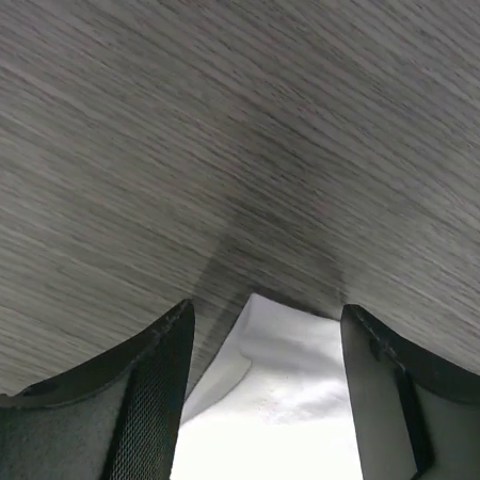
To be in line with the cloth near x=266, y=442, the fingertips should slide 3 mm to the left.
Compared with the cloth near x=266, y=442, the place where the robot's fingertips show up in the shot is higher.
